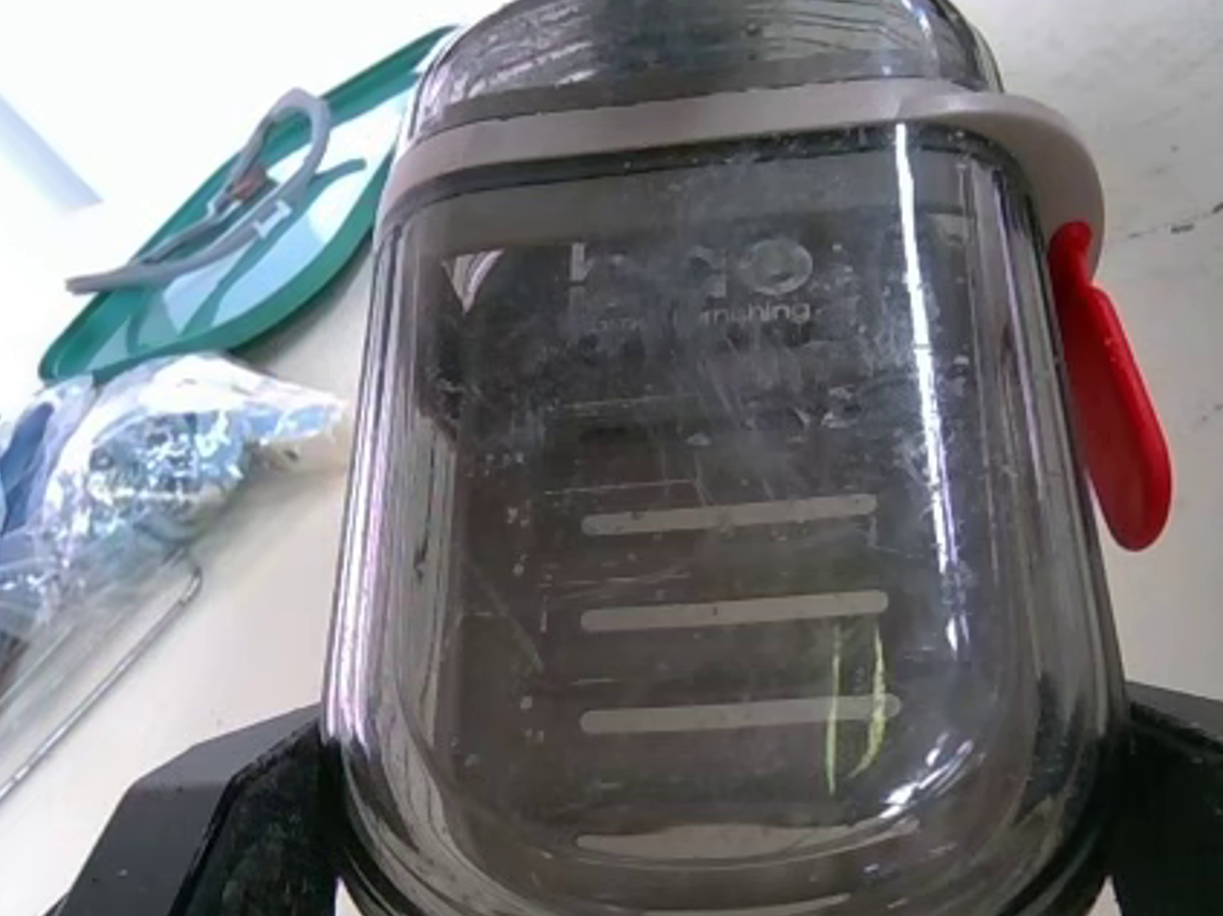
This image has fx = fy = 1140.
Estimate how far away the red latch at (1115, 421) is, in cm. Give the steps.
True size ≈ 3.0 cm
Opposite edges: (1053, 234), (1156, 541)
Apparent size = √((1156 − 1053)² + (541 − 234)²) = 324 px
Depth = focal length × true size ÷ apparent size = 1140 × 3.0 ÷ 324 = 10.6 cm
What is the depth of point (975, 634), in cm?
8.3
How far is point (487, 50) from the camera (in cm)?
11.4
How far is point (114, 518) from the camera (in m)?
0.376
